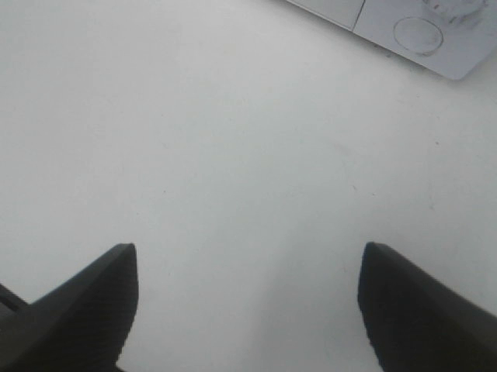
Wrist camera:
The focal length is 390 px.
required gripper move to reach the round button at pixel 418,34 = 0.130 m to the right, 0.064 m up, 0.203 m forward
